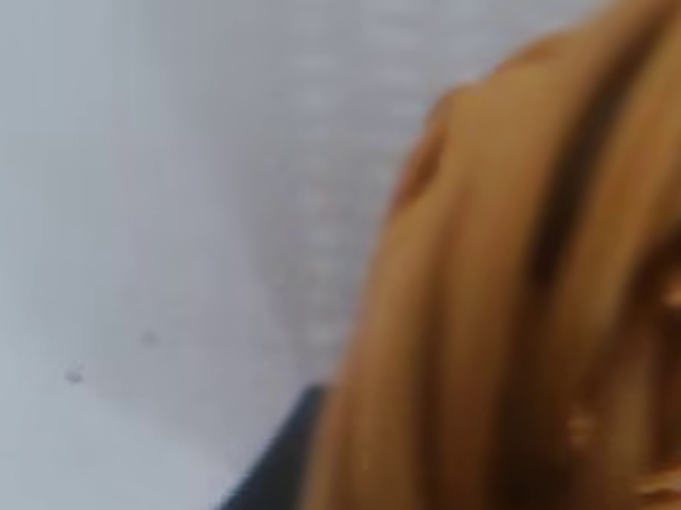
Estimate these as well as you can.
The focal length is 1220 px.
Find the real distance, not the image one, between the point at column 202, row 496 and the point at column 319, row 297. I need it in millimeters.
Roughly 39 millimeters.

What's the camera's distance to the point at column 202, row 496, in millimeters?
205 millimeters.

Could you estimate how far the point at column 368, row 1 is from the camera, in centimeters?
The depth is 18.2 centimeters.

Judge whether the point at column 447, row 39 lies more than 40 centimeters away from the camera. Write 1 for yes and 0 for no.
0

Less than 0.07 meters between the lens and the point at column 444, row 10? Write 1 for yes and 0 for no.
0

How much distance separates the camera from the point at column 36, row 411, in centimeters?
Approximately 19.3 centimeters.

